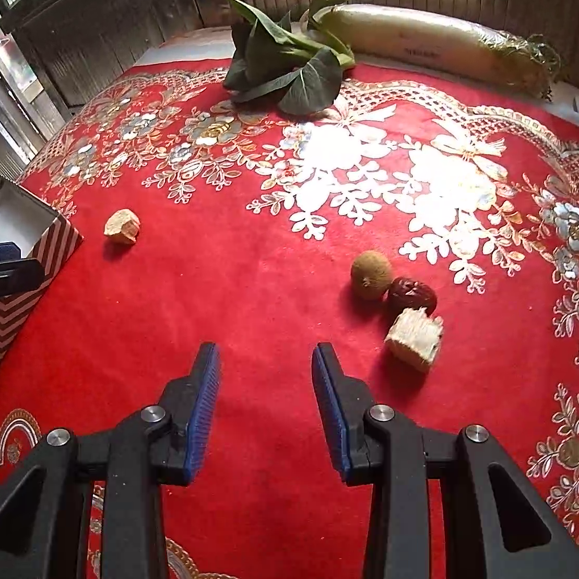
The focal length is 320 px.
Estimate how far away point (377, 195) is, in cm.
20.7
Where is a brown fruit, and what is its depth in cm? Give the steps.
Pixel: (372, 275)
Edge pixels: (371, 250), (371, 299)
Size in pixels = 299 − 250 = 49 px
Physical size ≈ 2.6 cm
Depth = focal length × physical size ÷ size in pixels = 320 × 2.6 ÷ 49 = 17.0 cm
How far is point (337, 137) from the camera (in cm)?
24.1
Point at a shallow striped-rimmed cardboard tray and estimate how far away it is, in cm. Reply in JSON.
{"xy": [7, 212], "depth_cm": 30.6}
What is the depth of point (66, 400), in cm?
17.7
